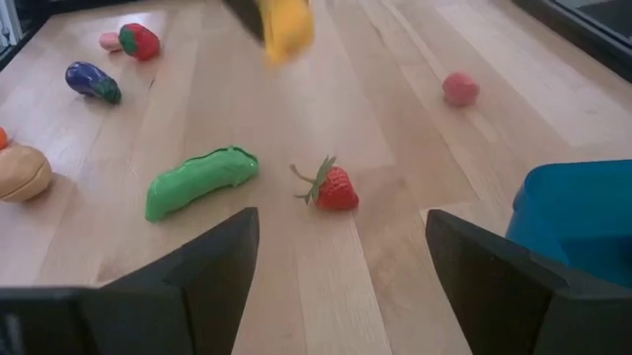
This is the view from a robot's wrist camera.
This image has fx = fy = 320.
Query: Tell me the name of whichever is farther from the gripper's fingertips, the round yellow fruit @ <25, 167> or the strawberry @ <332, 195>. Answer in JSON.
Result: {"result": "round yellow fruit"}
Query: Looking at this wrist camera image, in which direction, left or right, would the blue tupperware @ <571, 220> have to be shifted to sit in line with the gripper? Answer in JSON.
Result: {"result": "left"}
